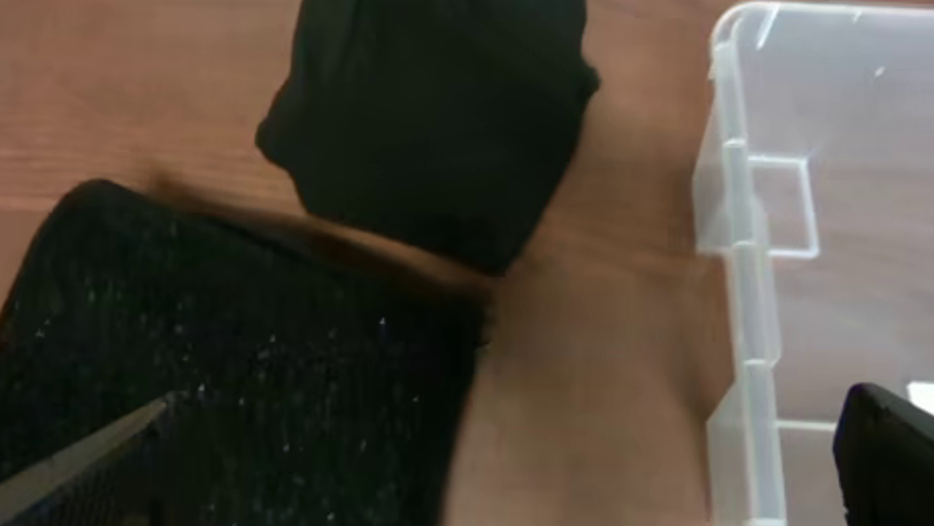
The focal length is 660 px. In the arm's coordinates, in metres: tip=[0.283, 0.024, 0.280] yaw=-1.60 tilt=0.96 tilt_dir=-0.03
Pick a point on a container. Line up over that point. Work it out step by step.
Container: at (924, 166)
Going straight down, the gripper lands at: (505, 514)
Error right in the image ≈ 0.282 m
Error up in the image ≈ 0.210 m
Image right, in the arm's axes = (cos(yaw), sin(yaw)) = (cos(-1.60), sin(-1.60)) = (-0.029, -1.000)
Image up, in the arm's axes = (-sin(yaw), cos(yaw)) = (1.000, -0.029)
Move = error right × image right + error up × image up = 0.282 × (-0.029, -1.000) + 0.210 × (1.000, -0.029) = (0.202, -0.288) m
Goal = tip + move = (0.283, 0.024) + (0.202, -0.288) = (0.485, -0.264) m
Length of the move = √(0.202² + (-0.288)²) = 0.352 m
Lined up before moving (within 0.02 m)? 0.352 ≥ 0.02, so no
